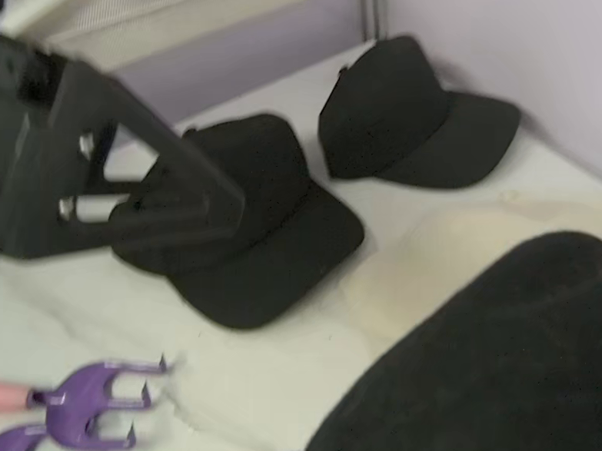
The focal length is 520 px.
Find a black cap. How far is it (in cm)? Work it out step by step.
Pixel: (402, 130)
Opposite edges: (337, 83), (480, 179)
Span in the image = √((480 - 337)² + (179 - 83)²) = 172 px
True span ≈ 18.4 cm
Depth = focal length · true span / span in the image = 520 · 18.4 / 172 = 55.6 cm
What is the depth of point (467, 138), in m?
0.57
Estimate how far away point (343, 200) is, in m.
0.55
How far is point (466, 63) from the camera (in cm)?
68.6
